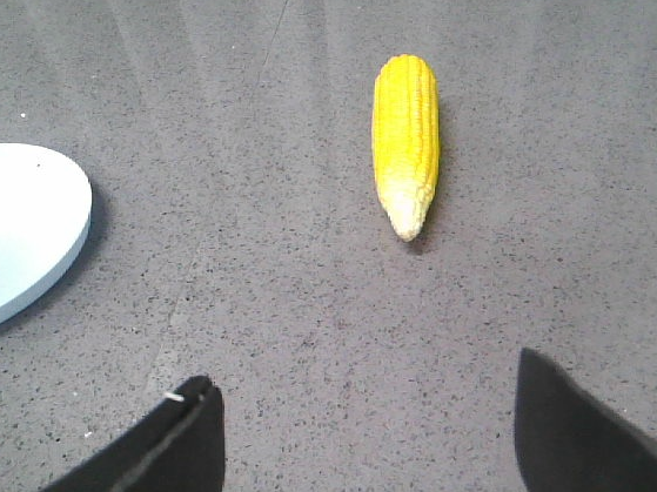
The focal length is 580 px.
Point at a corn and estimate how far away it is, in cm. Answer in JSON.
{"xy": [406, 98], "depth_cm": 41.7}
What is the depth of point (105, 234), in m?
0.393
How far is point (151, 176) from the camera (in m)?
0.436
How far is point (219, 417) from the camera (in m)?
0.113
